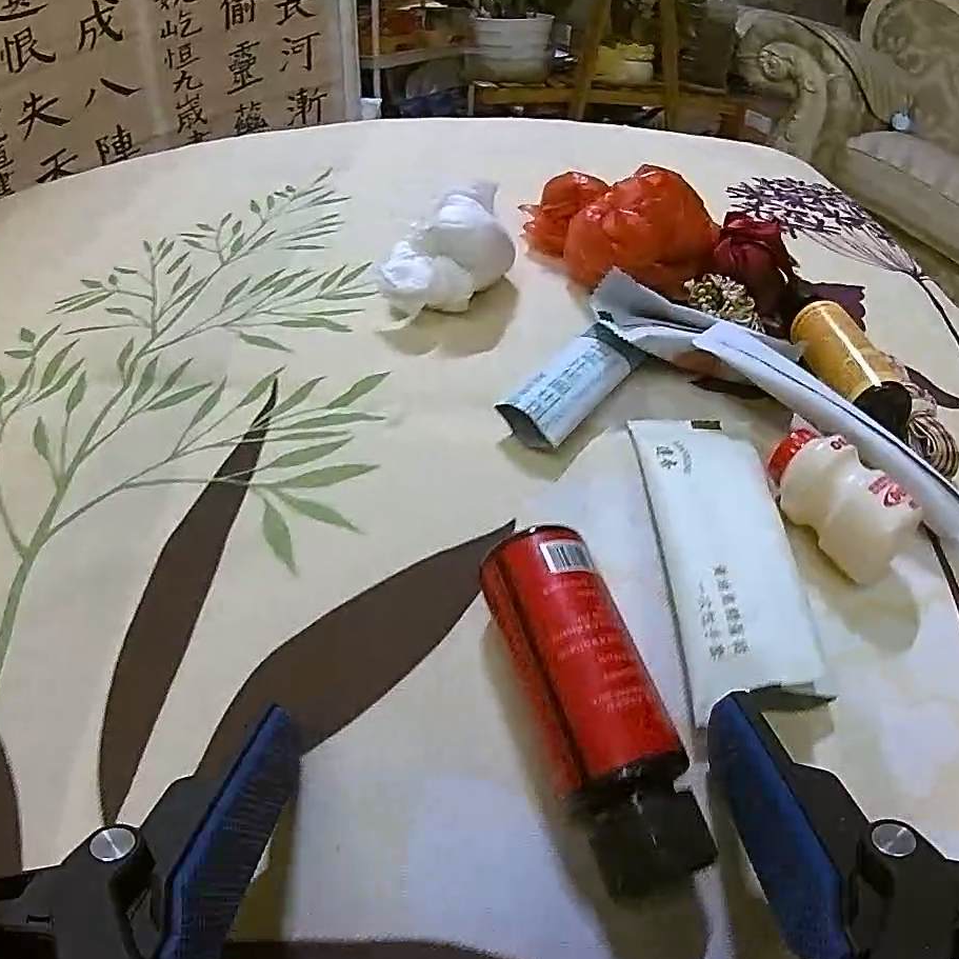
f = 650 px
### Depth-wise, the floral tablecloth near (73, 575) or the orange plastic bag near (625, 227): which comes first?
the floral tablecloth

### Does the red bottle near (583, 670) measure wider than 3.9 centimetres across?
no

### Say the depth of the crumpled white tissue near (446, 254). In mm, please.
199 millimetres

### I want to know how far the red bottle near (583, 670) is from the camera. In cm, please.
11.2 centimetres

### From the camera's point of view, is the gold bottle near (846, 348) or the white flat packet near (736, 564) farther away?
the gold bottle

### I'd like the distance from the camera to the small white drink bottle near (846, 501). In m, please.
0.140 metres

